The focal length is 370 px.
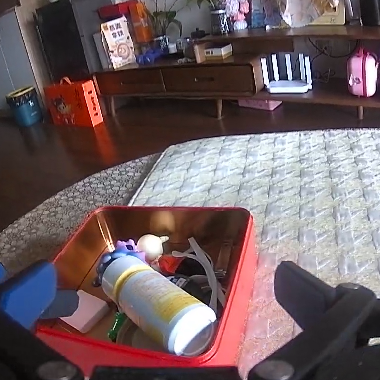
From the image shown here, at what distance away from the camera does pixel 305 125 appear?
1.820 meters

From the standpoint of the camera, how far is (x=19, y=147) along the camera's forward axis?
243.0 centimetres

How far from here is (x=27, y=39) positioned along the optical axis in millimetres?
2590

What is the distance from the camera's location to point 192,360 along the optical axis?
0.229 m

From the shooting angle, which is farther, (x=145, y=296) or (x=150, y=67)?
(x=150, y=67)

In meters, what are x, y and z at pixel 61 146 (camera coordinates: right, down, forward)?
(-0.824, -0.282, 2.269)

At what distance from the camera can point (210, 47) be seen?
6.258 ft

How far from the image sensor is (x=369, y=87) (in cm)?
152.2

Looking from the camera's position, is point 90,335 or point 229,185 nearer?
point 90,335

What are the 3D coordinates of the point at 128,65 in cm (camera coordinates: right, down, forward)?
(-38.7, -78.8, 222.9)

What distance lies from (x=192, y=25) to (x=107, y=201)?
1.904 metres

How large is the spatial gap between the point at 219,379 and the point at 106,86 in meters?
2.489

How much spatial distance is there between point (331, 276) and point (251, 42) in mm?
1737

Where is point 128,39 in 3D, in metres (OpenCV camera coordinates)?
(-0.403, -1.003, 2.289)

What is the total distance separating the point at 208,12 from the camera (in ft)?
6.665

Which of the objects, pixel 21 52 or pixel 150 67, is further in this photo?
pixel 21 52

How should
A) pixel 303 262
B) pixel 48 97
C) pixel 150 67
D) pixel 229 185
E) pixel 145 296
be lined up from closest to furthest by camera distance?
1. pixel 145 296
2. pixel 303 262
3. pixel 229 185
4. pixel 150 67
5. pixel 48 97

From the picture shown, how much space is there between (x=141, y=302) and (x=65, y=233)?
280 mm

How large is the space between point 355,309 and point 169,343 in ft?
0.611

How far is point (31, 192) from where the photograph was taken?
5.905 feet

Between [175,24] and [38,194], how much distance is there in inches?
53.84

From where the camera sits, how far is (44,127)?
2658 millimetres

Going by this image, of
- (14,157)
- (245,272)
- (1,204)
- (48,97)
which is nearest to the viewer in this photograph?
(245,272)
